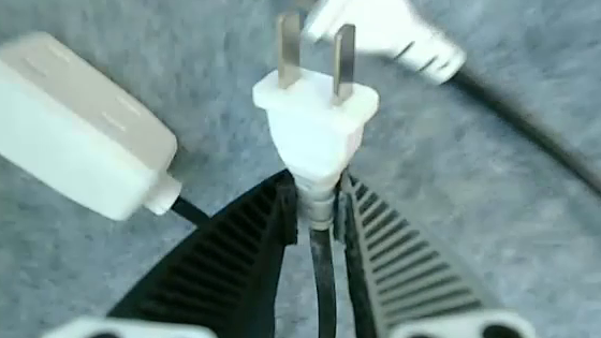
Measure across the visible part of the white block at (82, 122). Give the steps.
True size ≈ 3.3 cm
Endpoints: (44, 183), (109, 80)
Size in the image = √((109 − 44)² + (183 − 80)²) = 122 px
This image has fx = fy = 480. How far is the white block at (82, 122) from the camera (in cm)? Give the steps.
Distance from the camera = focal length × true size / size in the image = 480 × 3.3 / 122 = 13.0 cm
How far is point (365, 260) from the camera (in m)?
0.094
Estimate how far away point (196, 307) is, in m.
0.085
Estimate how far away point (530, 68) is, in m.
0.137
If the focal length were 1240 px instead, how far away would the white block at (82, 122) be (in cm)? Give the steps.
Distance from the camera = focal length × true size / size in the image = 1240 × 3.3 / 122 = 33.5 cm
